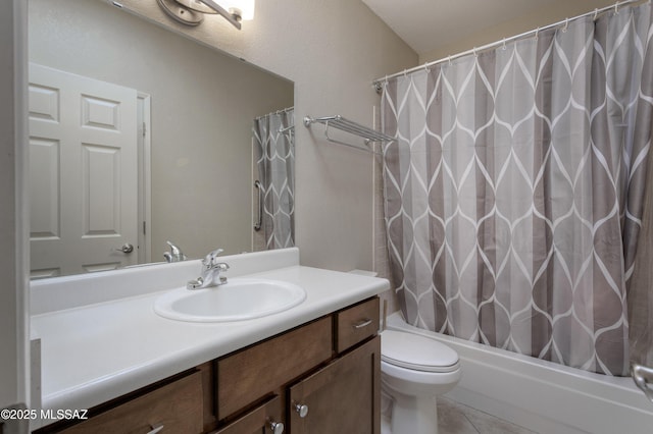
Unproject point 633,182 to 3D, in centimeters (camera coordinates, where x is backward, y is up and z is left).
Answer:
(-134, 15, -137)

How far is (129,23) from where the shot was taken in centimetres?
93

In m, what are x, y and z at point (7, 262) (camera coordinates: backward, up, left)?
(-0.24, -0.04, 0.25)

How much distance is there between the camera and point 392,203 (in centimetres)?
203

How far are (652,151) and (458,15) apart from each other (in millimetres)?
1429

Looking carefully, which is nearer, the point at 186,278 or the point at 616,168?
the point at 186,278

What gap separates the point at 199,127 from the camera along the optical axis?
1.12 m

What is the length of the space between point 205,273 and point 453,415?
5.09 feet

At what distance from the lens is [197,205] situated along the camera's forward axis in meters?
1.11

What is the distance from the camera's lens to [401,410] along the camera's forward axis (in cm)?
139

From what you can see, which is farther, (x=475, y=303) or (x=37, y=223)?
(x=475, y=303)

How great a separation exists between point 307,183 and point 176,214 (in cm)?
65

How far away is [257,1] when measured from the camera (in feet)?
4.19

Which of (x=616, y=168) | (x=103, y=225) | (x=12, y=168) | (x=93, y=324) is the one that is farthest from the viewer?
(x=616, y=168)

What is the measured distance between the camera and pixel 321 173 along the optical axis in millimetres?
1597

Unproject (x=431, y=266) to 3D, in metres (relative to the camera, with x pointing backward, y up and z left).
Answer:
(-1.87, -0.31, -0.65)

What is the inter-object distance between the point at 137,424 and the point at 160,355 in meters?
0.11

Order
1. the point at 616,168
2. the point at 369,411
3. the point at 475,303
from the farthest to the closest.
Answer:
the point at 475,303 > the point at 616,168 > the point at 369,411

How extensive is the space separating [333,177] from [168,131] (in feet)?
2.85

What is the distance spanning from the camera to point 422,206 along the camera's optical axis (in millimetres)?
1886

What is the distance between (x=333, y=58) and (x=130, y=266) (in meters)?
1.44

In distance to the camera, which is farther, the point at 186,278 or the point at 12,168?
the point at 186,278

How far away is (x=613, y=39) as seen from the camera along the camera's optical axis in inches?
53.8
